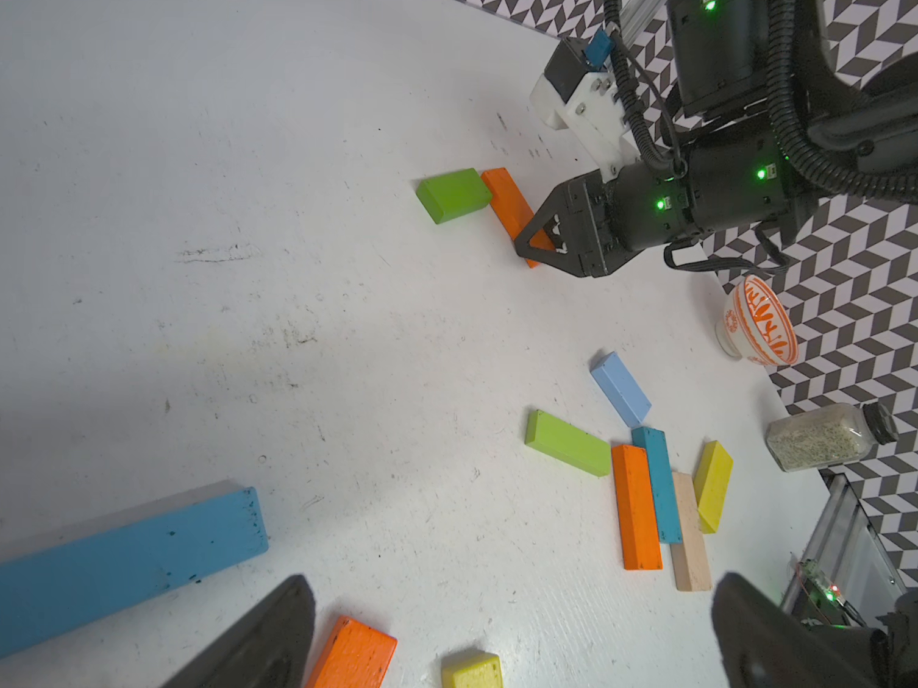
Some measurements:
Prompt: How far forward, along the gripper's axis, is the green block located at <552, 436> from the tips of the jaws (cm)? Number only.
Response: 18.5

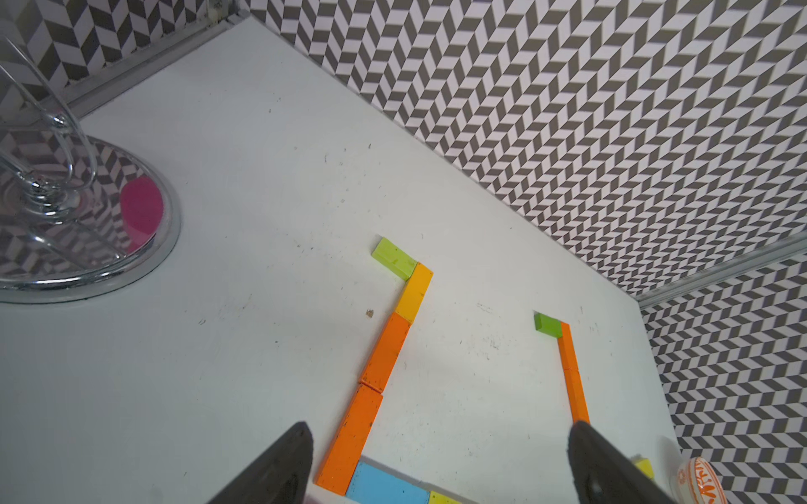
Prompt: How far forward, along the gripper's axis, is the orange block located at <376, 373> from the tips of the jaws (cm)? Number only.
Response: 17.3

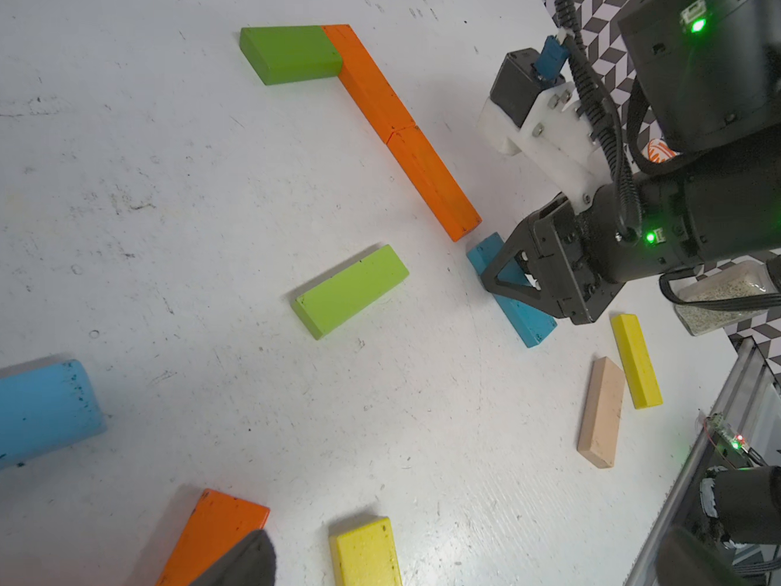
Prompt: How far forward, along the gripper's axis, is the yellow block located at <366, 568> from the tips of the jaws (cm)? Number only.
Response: 5.7

